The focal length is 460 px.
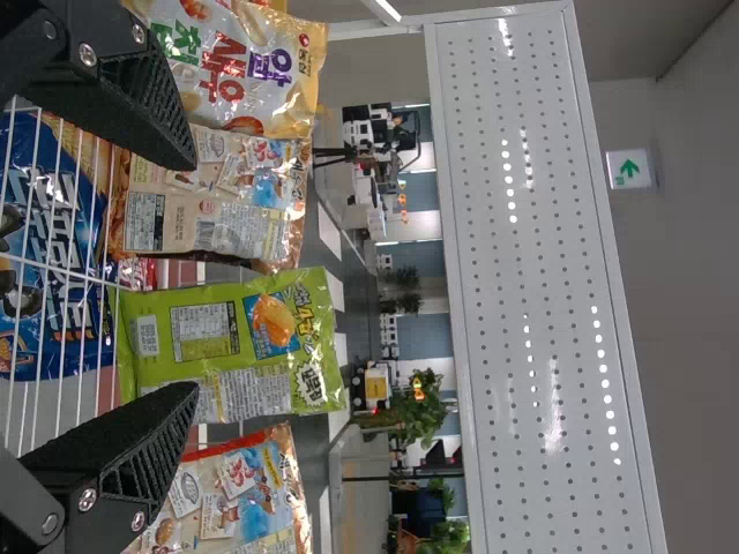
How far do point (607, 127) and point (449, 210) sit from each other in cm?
220.0

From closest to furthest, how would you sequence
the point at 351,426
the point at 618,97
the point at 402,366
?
the point at 618,97
the point at 351,426
the point at 402,366

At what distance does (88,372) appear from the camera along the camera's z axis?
1.618ft

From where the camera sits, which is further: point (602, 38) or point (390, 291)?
point (390, 291)

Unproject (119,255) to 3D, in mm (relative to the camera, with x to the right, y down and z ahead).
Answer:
(-256, -19, 454)

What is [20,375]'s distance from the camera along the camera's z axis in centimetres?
45.9

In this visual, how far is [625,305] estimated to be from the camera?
500 millimetres

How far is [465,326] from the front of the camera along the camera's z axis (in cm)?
50.8

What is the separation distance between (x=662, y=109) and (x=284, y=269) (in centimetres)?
239.5

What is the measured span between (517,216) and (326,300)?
24.3 cm

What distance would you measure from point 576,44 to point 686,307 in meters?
1.880

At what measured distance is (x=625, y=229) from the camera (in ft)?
7.691

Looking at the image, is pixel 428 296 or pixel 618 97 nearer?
pixel 618 97

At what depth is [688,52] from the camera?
80.98 inches

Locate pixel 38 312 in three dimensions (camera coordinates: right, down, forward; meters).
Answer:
(-0.339, 0.038, 0.456)

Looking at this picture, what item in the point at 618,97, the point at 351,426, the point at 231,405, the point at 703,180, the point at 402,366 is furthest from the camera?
the point at 402,366

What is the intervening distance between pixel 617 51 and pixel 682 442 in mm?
1803

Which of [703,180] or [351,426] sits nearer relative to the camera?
[703,180]

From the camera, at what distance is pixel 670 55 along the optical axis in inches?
83.53

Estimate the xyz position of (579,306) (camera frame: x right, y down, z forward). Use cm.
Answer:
(22.6, 3.6, 50.3)

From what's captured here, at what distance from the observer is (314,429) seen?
4859 millimetres

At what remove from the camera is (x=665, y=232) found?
2135 mm

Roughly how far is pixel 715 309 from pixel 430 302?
243.52 inches
